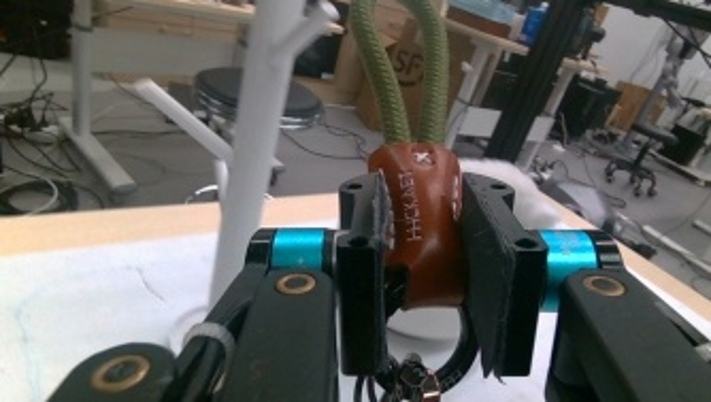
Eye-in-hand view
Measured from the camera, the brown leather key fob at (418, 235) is 0.10 m away.
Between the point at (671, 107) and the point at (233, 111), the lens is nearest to the point at (233, 111).
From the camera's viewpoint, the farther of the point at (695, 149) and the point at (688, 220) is the point at (695, 149).
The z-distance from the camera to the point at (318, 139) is 2.43 m.
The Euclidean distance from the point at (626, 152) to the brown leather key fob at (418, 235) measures 4.25 m.
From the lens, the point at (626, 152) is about 3.69 m away.
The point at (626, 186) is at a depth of 3.29 m.
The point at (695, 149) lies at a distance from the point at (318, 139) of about 3.20 m.
